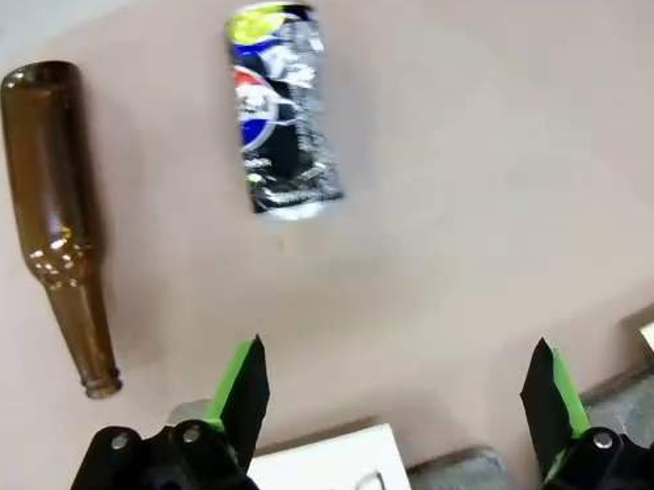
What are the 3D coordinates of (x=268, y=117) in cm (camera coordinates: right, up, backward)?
(-3.1, 6.7, -24.0)

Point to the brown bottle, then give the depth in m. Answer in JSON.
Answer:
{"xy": [55, 214], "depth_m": 0.227}

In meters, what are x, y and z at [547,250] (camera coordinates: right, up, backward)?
(0.155, -0.004, -0.308)

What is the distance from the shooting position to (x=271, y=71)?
23.8 centimetres

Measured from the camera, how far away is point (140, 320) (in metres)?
0.28

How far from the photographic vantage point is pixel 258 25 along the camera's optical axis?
234 mm

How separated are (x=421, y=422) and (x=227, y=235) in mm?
181

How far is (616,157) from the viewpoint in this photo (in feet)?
1.02

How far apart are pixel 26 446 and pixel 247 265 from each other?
0.22 meters

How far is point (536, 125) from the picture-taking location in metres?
0.30

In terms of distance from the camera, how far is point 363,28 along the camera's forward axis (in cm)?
28.3

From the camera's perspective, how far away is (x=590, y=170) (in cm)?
30.8

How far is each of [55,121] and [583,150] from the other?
347mm

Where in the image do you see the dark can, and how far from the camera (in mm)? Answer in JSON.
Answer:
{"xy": [281, 112], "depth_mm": 241}

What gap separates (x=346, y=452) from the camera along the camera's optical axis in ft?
0.93

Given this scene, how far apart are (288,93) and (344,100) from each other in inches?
2.17
